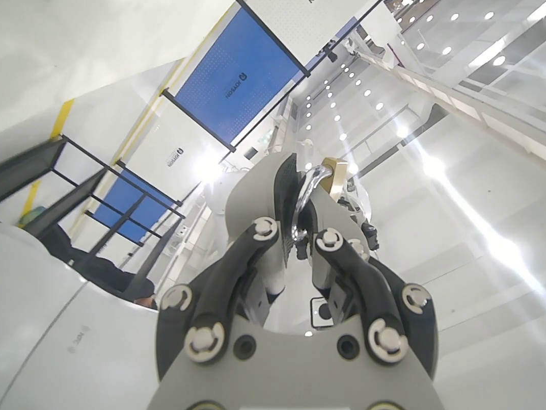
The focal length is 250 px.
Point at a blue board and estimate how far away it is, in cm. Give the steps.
Location: (244, 69)
Opposite edges: (207, 52), (265, 104)
Size in pixels = √((265 - 207)² + (104 - 52)²) = 78 px
Physical size ≈ 97.9 cm
Distance from the camera = focal length × physical size / size in pixels = 250 × 97.9 / 78 = 313.8 cm
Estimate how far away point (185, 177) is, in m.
4.397
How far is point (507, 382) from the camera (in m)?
5.090
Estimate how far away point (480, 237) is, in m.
6.919
